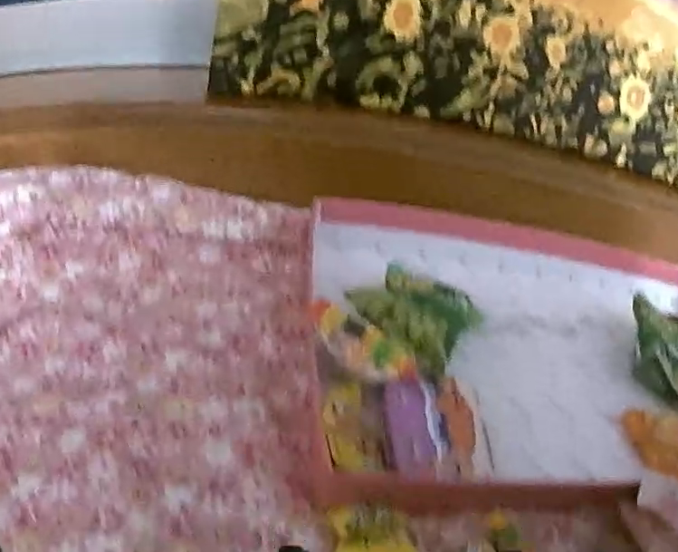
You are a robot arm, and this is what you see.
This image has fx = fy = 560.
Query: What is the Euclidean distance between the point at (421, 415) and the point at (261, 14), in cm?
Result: Somewhere around 23.6 cm.
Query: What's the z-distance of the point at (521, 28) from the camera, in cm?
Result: 31.5 cm, roughly.
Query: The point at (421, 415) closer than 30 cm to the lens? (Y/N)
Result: Y.
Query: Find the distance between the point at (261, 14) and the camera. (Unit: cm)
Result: Roughly 29.4 cm.
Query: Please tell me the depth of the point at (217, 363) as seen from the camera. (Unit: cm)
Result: 24.5 cm or so.
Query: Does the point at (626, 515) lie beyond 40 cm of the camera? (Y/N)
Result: N.
